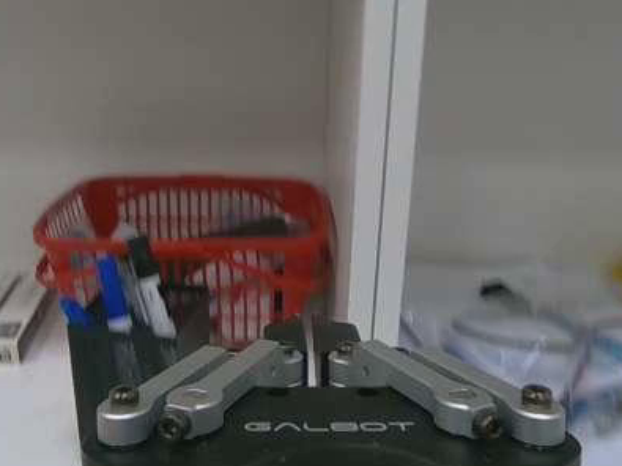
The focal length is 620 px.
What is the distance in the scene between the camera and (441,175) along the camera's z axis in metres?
0.665

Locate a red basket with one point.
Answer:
[200,232]

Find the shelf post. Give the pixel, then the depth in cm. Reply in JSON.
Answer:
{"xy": [388, 63], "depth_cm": 38.1}

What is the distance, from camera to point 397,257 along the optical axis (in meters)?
0.433

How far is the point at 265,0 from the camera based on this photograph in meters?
0.581

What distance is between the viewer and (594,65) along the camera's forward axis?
627 millimetres

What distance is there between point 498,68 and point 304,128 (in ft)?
0.671

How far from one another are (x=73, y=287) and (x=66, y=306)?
5.41 inches

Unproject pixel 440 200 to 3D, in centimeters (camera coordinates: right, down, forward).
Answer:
(13.9, -3.6, 67.7)

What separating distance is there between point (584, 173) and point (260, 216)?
351 millimetres

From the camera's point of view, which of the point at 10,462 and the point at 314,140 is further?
the point at 314,140

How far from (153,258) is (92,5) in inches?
11.74

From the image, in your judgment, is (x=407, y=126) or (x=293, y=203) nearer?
(x=407, y=126)

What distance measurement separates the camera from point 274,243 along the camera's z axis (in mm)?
488

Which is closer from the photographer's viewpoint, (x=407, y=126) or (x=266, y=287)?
(x=407, y=126)

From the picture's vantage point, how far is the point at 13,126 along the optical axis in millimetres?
612

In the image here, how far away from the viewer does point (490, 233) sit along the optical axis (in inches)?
27.37

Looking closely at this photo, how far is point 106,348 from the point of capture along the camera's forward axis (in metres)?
0.371

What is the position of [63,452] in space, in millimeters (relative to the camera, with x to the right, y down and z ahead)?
(-170, 150, 422)
